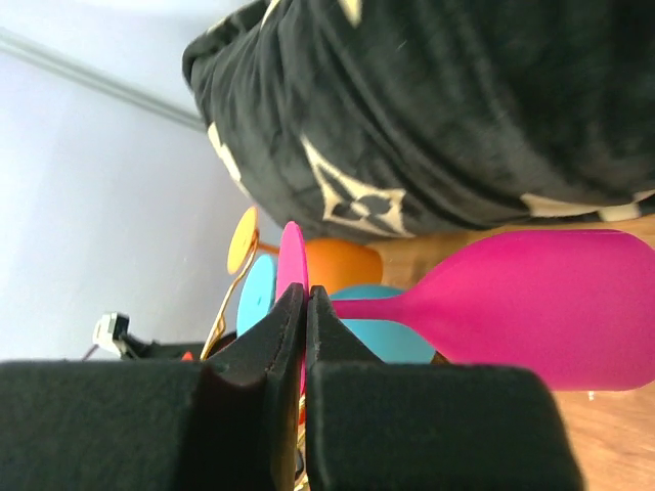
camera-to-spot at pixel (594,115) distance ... 24.4 centimeters.
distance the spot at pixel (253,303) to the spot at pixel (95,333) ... 39.3 centimeters.
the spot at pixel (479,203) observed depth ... 33.2 centimeters.
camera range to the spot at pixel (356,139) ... 33.0 centimeters.
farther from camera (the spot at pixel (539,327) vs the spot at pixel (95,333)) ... The spot at pixel (95,333).
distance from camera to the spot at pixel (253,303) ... 34.2 centimeters.
